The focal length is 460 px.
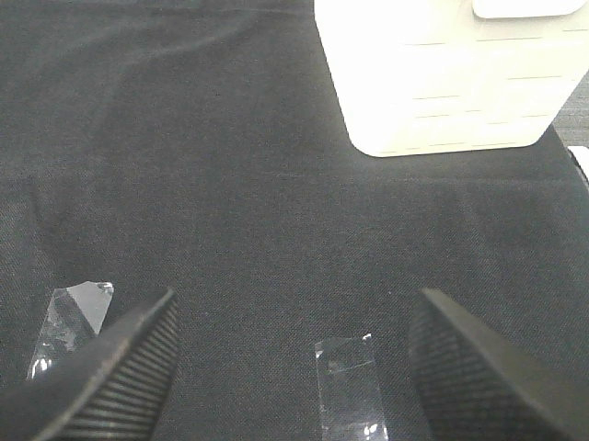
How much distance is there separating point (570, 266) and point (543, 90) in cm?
16.6

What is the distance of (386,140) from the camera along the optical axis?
479mm

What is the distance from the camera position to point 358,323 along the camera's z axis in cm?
38.5

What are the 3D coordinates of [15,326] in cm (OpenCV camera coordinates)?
(-22.4, 9.8, 37.3)

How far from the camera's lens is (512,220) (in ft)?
1.504

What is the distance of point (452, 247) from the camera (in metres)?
0.435

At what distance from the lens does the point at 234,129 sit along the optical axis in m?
0.524

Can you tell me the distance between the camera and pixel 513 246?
17.26 inches

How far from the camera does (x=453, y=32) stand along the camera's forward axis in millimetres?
363

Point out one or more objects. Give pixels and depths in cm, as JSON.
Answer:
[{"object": "white plastic box", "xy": [442, 73], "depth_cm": 40.1}]

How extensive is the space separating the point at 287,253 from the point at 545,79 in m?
0.281

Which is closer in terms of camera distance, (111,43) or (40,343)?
(40,343)

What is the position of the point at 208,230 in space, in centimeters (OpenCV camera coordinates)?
(-8.2, 2.4, 43.8)

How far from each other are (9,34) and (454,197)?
0.600 metres

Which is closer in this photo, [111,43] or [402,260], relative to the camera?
[402,260]

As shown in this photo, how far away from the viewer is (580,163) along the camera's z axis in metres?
0.511

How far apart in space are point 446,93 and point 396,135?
0.223ft
